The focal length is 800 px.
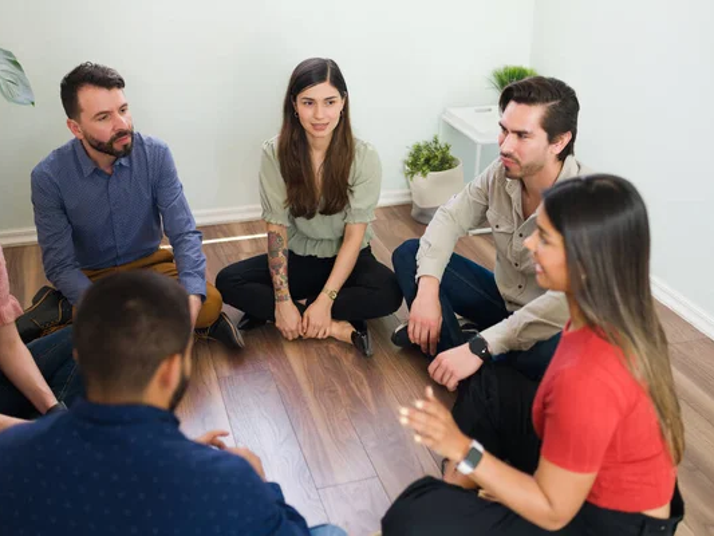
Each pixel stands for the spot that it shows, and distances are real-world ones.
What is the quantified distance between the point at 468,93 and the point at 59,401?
2.36 metres

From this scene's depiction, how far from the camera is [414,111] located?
3719 millimetres

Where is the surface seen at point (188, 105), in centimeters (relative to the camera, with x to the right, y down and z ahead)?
(-72, -70, 341)

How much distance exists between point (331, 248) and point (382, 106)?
1084mm

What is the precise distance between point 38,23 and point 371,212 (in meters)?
1.56

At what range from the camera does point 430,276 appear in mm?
2548

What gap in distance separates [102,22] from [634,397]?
2624mm

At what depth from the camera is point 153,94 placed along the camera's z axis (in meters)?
3.35

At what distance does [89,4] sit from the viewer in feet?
10.3

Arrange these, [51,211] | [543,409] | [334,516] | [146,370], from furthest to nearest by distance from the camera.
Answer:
[51,211], [334,516], [543,409], [146,370]

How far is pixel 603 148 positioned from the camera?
3272 mm

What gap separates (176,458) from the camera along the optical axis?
122 centimetres

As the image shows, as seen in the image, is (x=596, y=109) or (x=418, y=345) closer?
(x=418, y=345)

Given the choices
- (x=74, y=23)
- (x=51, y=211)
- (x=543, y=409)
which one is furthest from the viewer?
(x=74, y=23)

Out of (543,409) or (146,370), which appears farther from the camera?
(543,409)

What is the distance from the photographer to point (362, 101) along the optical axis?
3.61 m

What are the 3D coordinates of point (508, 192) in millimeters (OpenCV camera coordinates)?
(463, -232, 2454)

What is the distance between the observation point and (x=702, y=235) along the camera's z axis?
280 centimetres

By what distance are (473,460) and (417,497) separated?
0.24m

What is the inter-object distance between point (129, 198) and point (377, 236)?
125 centimetres

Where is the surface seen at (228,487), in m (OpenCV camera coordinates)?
(-0.20, 0.35, 1.26)

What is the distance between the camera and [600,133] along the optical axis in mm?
3279

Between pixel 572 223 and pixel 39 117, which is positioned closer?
pixel 572 223
